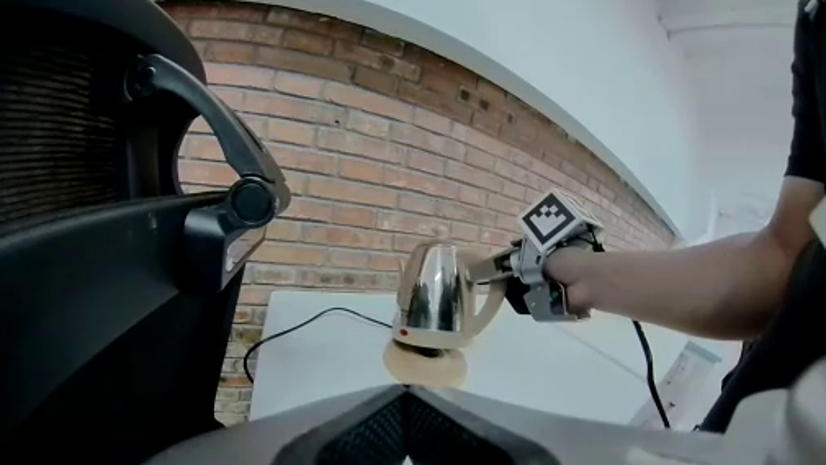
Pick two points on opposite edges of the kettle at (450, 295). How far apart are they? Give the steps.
Real size: about 16.5 cm
Endpoints: (439, 348), (461, 249)
Size in pixels = sqrt((461 - 439)^2 + (348 - 249)^2) = 101 px
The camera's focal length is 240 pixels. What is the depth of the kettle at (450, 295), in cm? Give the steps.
Depth = focal length * real size / size in pixels = 240 * 16.5 / 101 = 39.2 cm
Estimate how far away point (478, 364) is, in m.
0.462
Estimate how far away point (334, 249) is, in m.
0.633
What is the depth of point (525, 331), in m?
0.635
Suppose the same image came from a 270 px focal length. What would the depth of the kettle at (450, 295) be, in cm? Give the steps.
Depth = focal length * real size / size in pixels = 270 * 16.5 / 101 = 44.1 cm
